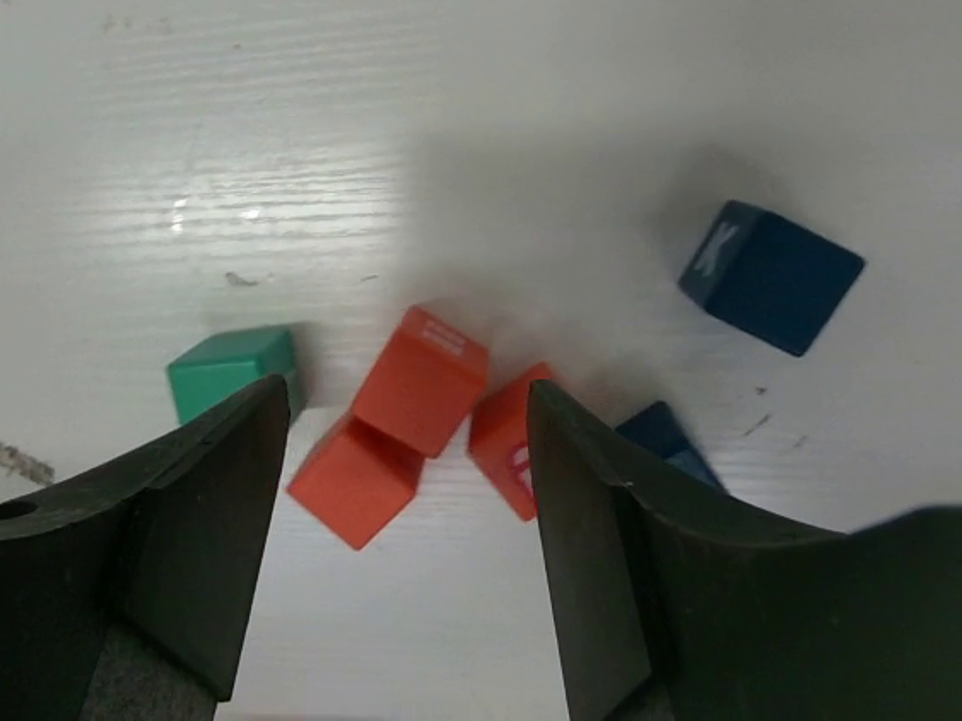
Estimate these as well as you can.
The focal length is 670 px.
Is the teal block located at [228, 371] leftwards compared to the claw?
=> Yep
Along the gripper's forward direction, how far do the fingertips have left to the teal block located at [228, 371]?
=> Along the gripper's pointing direction, the teal block located at [228, 371] lies ahead of the fingertips by 2.8 cm.
